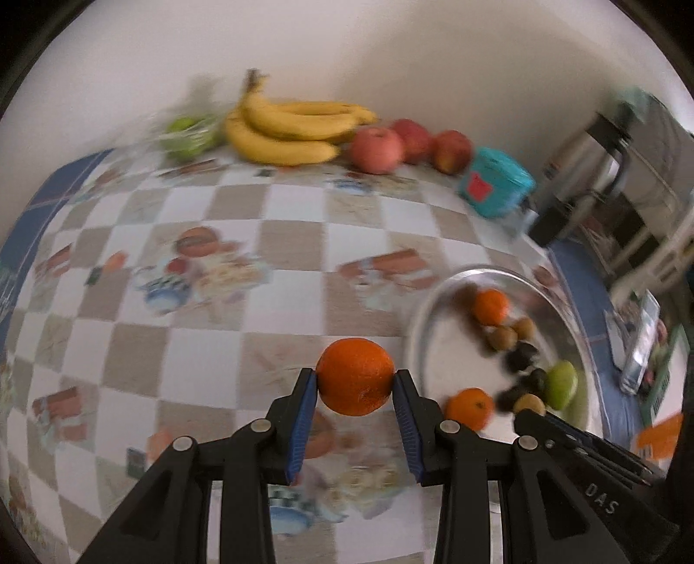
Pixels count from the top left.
depth from camera for the surface at (139, 405)
(in m)
0.149 m

what is distance of the surface at (455, 439) to the camera
(in m)
0.068 m

What's the depth of the surface at (347, 455) in this frame (m)?
0.169 m

I'd like the distance from the camera to the surface at (455, 116). (in m)
0.378 m

Camera-to-surface at (409, 319) range (m)?
0.235 m

Give me the range from the camera to the surface at (422, 134). (in m)
0.342 m

How far from the camera would you say the surface at (310, 507) is (m)?
0.143 m

